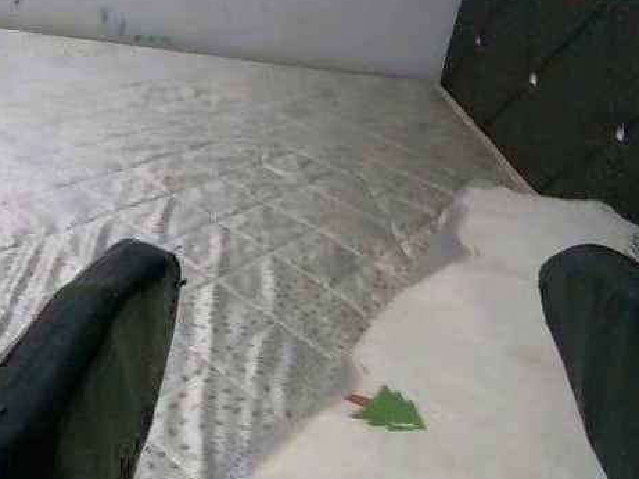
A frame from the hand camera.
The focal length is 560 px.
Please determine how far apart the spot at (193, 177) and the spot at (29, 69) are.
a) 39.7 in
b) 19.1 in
b)
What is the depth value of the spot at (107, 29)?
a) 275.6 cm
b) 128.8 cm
b)
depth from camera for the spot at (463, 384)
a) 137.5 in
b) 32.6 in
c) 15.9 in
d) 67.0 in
c)
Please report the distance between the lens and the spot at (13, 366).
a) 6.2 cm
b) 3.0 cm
a)
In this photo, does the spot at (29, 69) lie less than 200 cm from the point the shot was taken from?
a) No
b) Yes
b)
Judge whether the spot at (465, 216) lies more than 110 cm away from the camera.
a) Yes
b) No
b)
